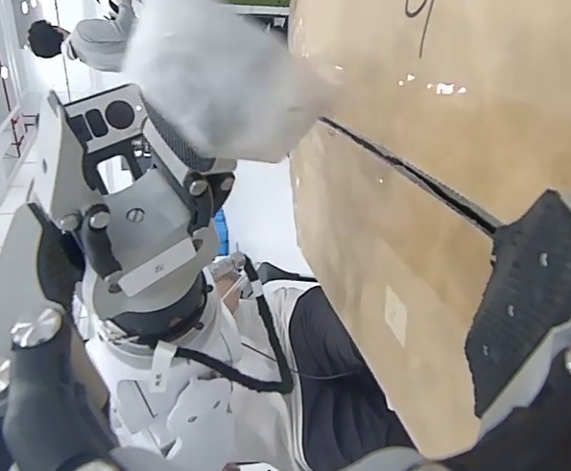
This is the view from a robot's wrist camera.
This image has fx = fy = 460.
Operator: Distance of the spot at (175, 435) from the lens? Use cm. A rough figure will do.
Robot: 33
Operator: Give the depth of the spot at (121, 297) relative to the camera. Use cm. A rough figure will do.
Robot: 23
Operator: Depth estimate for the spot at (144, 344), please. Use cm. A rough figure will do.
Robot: 27
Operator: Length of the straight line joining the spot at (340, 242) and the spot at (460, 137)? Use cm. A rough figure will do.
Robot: 13
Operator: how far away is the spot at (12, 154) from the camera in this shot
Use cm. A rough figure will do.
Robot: 636
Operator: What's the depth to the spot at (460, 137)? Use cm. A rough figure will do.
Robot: 15
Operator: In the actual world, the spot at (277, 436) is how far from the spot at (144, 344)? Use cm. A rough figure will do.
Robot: 87
